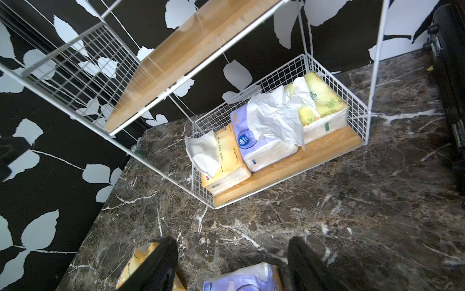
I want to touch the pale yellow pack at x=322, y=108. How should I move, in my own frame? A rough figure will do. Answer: Right by 16 centimetres, up by 2 centimetres, forward by 22 centimetres.
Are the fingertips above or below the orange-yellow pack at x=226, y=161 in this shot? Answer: Below.
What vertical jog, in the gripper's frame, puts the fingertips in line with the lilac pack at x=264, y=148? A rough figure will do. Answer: Down by 4 centimetres.
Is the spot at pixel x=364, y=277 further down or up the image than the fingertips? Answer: Down.
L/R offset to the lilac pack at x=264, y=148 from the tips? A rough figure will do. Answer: Right by 6 centimetres.
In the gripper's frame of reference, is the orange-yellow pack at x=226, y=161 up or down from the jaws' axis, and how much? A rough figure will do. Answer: Down by 7 centimetres.
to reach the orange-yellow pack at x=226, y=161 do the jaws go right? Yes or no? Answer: No.
